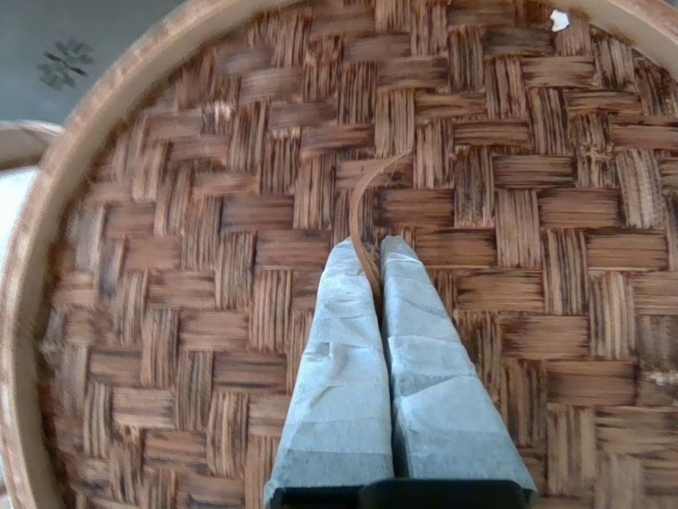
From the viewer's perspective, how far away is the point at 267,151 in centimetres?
17.3

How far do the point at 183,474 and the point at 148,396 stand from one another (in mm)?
30

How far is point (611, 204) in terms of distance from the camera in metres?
0.142

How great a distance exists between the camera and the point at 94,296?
0.176m

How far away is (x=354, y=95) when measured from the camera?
0.170 metres

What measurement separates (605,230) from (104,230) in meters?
0.180

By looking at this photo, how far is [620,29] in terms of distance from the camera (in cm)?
15.0

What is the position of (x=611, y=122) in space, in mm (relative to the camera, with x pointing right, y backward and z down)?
(89, -148, -43)

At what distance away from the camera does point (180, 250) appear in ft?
0.568

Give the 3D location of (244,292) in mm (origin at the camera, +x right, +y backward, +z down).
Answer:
(-34, -165, 14)

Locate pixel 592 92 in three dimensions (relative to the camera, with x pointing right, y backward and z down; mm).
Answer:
(85, -152, -54)

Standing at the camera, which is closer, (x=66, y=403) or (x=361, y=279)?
(x=361, y=279)

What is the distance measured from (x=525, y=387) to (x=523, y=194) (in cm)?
6.1

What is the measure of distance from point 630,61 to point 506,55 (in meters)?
0.040

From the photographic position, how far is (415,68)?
16.6 centimetres

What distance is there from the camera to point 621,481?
0.123 metres

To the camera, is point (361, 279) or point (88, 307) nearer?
point (361, 279)

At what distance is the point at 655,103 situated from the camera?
14.6 cm

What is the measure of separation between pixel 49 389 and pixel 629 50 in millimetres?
240

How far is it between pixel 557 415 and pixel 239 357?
10.3cm
